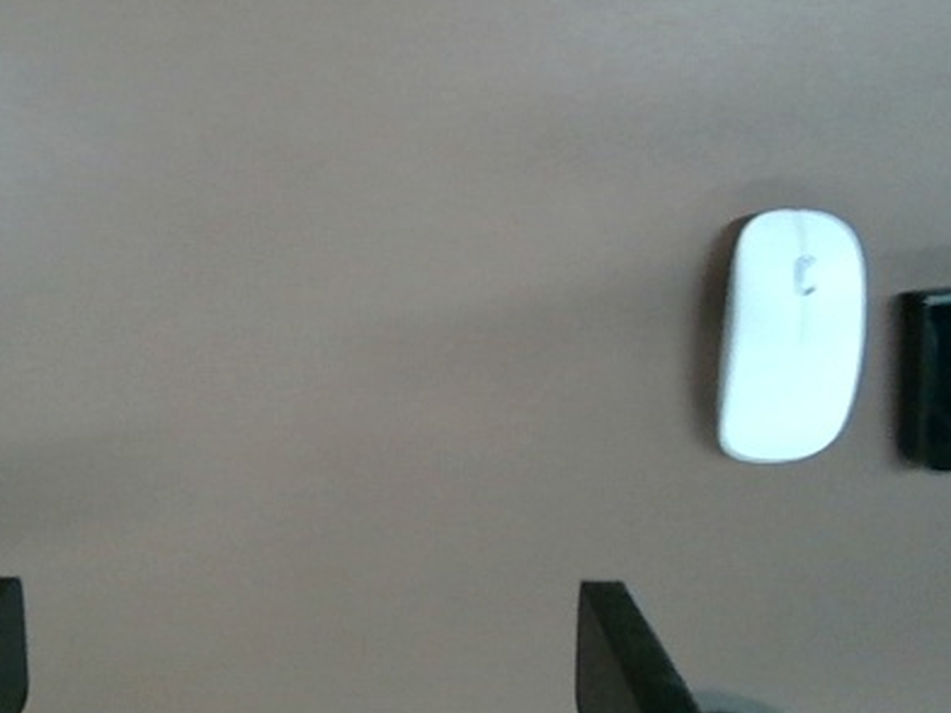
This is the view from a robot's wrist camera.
From the wrist camera view, how far is the white mouse seen at column 792, row 364 from the fingertips? Report lengths in m.
Answer:
0.307 meters
